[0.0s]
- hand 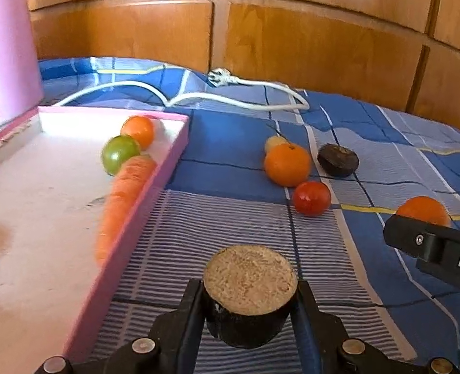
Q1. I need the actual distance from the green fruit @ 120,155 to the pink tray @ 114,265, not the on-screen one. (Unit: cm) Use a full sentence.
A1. The green fruit @ 120,155 and the pink tray @ 114,265 sit about 11 centimetres from each other.

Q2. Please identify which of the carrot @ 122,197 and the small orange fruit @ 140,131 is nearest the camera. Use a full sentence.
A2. The nearer to the camera, of the carrot @ 122,197 and the small orange fruit @ 140,131, is the carrot.

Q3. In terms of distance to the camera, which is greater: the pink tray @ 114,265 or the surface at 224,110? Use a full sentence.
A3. Of the pink tray @ 114,265 and the surface at 224,110, the one farther from the camera is the surface at 224,110.

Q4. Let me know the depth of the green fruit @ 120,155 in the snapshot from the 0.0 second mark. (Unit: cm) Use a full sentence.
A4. The camera depth at the green fruit @ 120,155 in the snapshot from the 0.0 second mark is 22 centimetres.

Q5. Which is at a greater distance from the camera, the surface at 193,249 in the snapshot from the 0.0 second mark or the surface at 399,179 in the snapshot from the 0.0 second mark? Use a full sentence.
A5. Of the surface at 193,249 in the snapshot from the 0.0 second mark and the surface at 399,179 in the snapshot from the 0.0 second mark, the more distant from the viewpoint is the surface at 399,179 in the snapshot from the 0.0 second mark.

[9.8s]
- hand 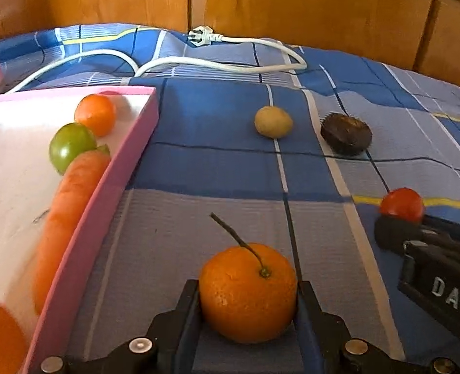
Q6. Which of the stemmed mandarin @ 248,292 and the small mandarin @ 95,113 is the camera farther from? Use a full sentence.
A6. Between the stemmed mandarin @ 248,292 and the small mandarin @ 95,113, the object deeper in the scene is the small mandarin.

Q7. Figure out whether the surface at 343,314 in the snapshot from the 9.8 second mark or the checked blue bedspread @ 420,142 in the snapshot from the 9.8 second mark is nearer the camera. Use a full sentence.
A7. Between the surface at 343,314 in the snapshot from the 9.8 second mark and the checked blue bedspread @ 420,142 in the snapshot from the 9.8 second mark, the nearer to the camera turns out to be the surface at 343,314 in the snapshot from the 9.8 second mark.

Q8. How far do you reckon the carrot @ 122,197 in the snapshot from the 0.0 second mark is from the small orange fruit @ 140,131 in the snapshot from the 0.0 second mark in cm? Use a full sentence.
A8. The small orange fruit @ 140,131 in the snapshot from the 0.0 second mark lies at a distance from the carrot @ 122,197 in the snapshot from the 0.0 second mark of about 11 centimetres.

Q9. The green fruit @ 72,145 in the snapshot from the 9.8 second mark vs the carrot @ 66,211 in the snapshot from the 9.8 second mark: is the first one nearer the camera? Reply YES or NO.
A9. NO

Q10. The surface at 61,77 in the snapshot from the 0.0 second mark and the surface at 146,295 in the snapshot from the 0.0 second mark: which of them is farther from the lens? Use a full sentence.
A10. Of the surface at 61,77 in the snapshot from the 0.0 second mark and the surface at 146,295 in the snapshot from the 0.0 second mark, the more remote from the camera is the surface at 61,77 in the snapshot from the 0.0 second mark.

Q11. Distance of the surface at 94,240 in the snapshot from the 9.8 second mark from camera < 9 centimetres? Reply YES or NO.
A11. NO

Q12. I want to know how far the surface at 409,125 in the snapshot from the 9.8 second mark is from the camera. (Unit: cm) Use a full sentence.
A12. Looking through the camera, the surface at 409,125 in the snapshot from the 9.8 second mark is about 27 centimetres away.

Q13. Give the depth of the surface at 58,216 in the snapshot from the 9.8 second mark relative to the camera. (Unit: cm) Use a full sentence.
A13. The distance between the lens and the surface at 58,216 in the snapshot from the 9.8 second mark is 12 centimetres.

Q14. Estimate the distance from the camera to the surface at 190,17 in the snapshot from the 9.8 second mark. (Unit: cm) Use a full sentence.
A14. Relative to the camera, the surface at 190,17 in the snapshot from the 9.8 second mark sits at a depth of 40 centimetres.

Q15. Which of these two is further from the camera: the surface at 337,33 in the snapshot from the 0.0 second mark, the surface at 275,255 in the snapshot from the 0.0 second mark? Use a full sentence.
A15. Comparing the surface at 275,255 in the snapshot from the 0.0 second mark and the surface at 337,33 in the snapshot from the 0.0 second mark, the more distant object is the surface at 337,33 in the snapshot from the 0.0 second mark.

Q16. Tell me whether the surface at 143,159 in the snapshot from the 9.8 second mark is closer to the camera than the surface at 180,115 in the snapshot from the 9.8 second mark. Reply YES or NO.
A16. YES

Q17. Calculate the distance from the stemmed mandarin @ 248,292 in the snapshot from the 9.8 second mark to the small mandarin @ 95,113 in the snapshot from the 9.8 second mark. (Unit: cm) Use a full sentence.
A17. The 3D distance between the stemmed mandarin @ 248,292 in the snapshot from the 9.8 second mark and the small mandarin @ 95,113 in the snapshot from the 9.8 second mark comes to 17 centimetres.

